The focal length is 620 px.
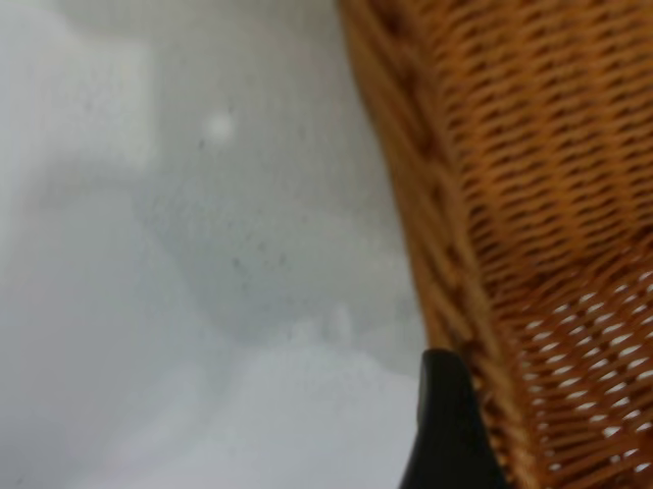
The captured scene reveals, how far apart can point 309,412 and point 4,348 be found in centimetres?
11.1

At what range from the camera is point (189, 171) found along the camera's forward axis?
0.212 metres

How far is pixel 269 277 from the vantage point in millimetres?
228

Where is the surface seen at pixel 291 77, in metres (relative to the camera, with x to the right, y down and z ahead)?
(-0.014, -0.059, 0.212)

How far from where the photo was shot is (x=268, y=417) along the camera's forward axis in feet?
0.795

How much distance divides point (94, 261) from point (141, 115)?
5.2 cm

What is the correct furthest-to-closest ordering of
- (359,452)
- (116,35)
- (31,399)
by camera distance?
(359,452)
(31,399)
(116,35)

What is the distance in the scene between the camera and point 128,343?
0.222m

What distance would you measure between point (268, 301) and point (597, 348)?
0.383 feet

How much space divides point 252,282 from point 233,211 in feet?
0.090

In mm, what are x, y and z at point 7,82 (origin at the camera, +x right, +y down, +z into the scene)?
(-99, -52, 193)

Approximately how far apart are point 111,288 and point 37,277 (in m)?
0.023

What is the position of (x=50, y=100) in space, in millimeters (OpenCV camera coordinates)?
(-88, -47, 197)

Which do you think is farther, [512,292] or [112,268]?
[512,292]

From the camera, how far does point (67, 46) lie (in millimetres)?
194

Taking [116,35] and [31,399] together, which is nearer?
[116,35]

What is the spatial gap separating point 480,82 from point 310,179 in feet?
0.220

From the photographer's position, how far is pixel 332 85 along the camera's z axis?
0.216 meters

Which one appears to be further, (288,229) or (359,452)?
(359,452)

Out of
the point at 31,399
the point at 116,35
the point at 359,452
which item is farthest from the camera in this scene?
the point at 359,452

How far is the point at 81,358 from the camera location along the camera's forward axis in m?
0.220

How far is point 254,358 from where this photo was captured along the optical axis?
235 mm

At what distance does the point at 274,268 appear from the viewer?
228mm
